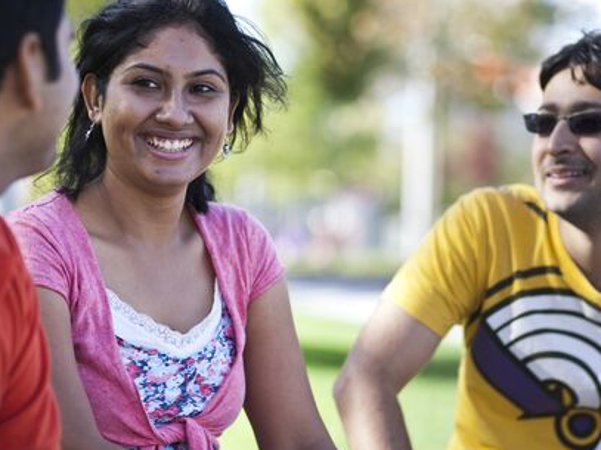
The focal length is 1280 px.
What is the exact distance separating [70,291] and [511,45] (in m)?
27.8

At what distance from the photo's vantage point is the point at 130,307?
285 cm

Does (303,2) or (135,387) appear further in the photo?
(303,2)

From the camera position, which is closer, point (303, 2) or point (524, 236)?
point (524, 236)

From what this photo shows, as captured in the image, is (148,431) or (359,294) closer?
(148,431)

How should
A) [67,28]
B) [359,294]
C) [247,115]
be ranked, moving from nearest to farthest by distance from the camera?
[67,28], [247,115], [359,294]

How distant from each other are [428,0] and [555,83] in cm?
2688

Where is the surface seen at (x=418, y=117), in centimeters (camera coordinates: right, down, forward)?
(291, -265, 3148)

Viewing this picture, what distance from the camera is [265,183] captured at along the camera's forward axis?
48.8 m

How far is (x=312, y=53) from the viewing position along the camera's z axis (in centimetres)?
3133

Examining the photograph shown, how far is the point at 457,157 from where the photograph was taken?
48217 millimetres

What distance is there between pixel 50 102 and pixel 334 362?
332 inches

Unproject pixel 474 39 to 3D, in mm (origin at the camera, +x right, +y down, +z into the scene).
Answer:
(4090, -4368, 29949)

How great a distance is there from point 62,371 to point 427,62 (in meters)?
28.5

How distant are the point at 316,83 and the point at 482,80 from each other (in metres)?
3.99

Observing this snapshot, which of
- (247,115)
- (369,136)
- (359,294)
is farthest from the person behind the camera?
(369,136)

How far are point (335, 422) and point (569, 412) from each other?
423 centimetres

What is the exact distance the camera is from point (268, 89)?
328cm

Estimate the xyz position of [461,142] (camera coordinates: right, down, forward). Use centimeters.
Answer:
(602, -309, 4782)

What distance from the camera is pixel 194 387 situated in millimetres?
2862

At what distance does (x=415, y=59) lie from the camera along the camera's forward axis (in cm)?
3081

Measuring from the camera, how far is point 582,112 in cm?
370

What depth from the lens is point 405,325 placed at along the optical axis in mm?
3585
